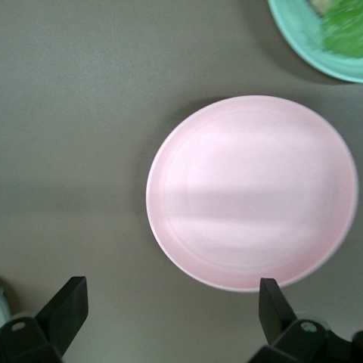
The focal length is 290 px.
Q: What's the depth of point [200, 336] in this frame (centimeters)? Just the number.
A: 36.0
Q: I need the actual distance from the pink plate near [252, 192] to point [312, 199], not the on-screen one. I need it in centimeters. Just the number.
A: 6.3
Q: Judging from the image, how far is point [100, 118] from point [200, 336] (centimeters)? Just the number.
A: 28.4
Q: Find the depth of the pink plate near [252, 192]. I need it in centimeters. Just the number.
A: 30.2
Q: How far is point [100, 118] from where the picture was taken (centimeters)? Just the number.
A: 28.9
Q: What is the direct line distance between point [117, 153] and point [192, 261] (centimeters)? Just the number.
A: 13.7
